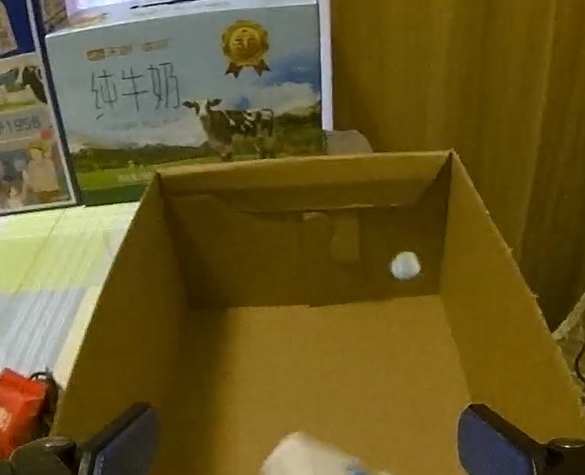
Distance from camera to point (211, 62): does it exceed 1000 millimetres? Write 1 for yes and 0 for no.
0
Can you tell me which is farther away, point (525, 248) or point (272, 85)?
point (525, 248)
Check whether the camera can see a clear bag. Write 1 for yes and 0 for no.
0
How far is the cardboard box @ (496, 281) to point (190, 144)? Measure in millimeters.
375
